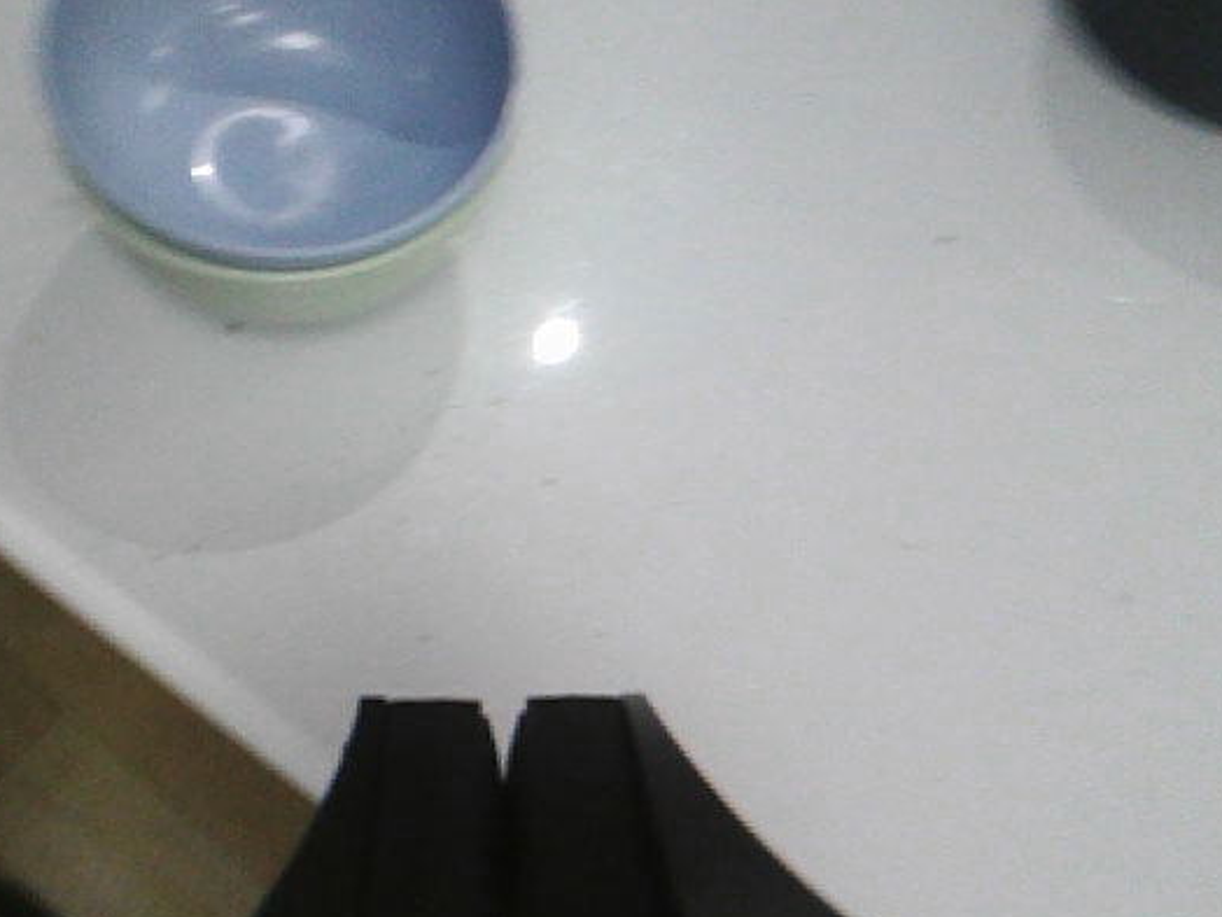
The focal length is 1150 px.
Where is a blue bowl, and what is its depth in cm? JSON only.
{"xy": [281, 106], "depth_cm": 38.7}
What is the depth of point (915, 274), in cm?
40.0
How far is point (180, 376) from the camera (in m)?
0.359
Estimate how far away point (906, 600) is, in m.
0.345
